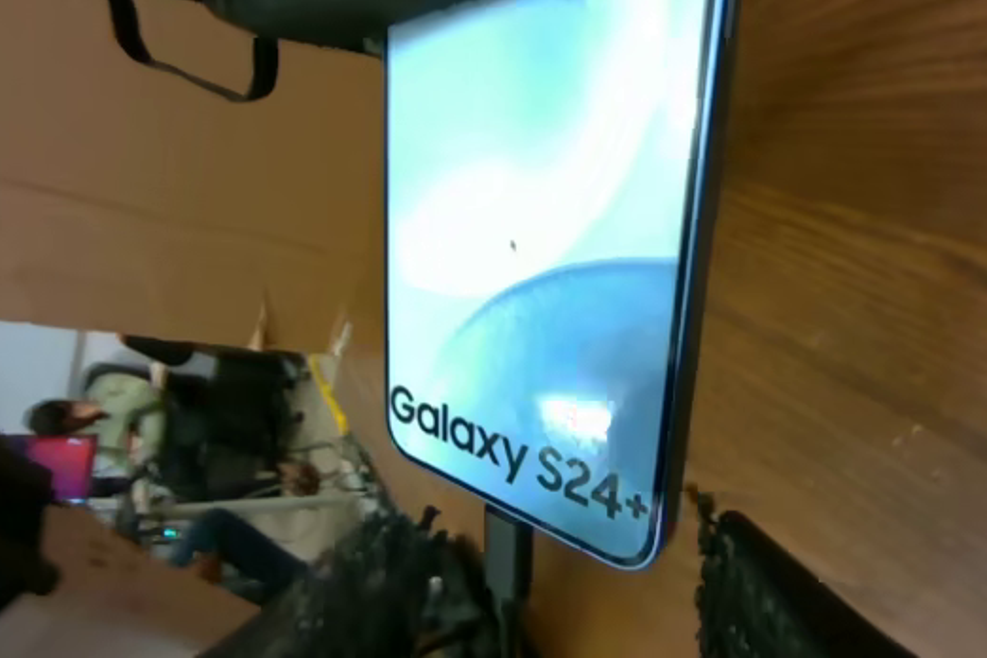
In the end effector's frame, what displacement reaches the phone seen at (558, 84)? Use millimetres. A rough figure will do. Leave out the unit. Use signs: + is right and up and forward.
(-2, 64, 38)
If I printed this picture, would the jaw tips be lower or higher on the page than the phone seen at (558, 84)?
lower
